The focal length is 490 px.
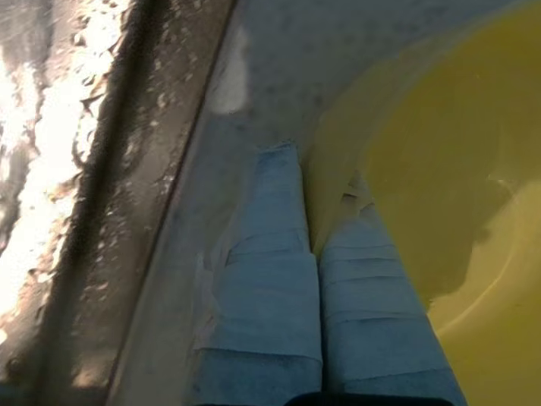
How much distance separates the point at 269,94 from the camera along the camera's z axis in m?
0.157

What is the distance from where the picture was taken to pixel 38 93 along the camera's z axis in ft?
1.083

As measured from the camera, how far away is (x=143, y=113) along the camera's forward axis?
1.152 feet

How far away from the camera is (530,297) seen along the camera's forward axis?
0.191 m

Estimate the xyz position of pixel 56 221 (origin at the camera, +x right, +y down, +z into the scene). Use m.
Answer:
(-0.155, 0.013, 0.350)

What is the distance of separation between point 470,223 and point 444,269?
0.020m

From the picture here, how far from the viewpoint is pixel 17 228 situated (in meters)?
0.345

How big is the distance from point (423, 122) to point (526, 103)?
3.7cm

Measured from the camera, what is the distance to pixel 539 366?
0.182m

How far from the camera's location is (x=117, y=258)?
366 millimetres

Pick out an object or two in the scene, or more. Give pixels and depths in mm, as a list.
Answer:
- counter [298, 42]: 157 mm
- pale yellow bowl [533, 217]: 189 mm

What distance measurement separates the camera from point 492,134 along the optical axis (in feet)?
0.578

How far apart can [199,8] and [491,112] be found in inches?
9.65

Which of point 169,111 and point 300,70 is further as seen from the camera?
point 169,111

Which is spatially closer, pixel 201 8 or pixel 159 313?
pixel 159 313

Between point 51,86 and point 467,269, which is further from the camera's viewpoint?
point 51,86

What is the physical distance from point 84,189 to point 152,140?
0.199ft

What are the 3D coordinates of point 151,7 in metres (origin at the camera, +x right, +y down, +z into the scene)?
(-0.084, -0.137, 0.337)
